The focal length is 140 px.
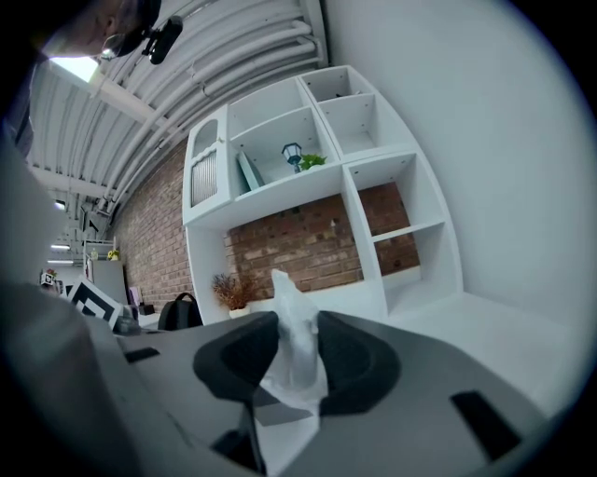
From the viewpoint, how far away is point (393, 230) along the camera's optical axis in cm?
64.4

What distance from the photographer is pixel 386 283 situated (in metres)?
0.552

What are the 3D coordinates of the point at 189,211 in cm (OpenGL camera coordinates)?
(-48.5, 12.3, -52.3)

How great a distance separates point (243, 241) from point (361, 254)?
645mm

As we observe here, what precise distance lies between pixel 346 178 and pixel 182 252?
122.3 cm

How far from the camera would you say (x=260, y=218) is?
798mm

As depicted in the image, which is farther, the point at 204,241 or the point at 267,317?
the point at 204,241

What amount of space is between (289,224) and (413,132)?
0.695 m

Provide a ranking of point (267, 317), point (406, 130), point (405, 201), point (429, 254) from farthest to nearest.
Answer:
point (405, 201) → point (429, 254) → point (406, 130) → point (267, 317)

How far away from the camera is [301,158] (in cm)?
51.3

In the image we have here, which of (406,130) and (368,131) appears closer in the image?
(406,130)

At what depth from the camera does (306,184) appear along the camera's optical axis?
0.500 m

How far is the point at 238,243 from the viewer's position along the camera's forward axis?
0.816 metres

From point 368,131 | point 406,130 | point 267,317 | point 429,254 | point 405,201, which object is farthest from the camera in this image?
point 368,131

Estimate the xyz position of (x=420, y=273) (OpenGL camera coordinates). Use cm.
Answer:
(54.2, -15.2, -51.2)

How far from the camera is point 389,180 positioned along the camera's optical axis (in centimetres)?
54.1

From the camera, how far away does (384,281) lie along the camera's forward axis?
55.5cm

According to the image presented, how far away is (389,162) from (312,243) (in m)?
0.494

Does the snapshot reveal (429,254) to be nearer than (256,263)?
Yes

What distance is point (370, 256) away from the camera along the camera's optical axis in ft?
1.256

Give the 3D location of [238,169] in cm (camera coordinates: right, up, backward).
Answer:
(-26.9, 31.0, -55.0)

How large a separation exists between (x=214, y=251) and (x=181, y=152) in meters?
1.306

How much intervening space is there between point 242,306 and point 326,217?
60.7 cm
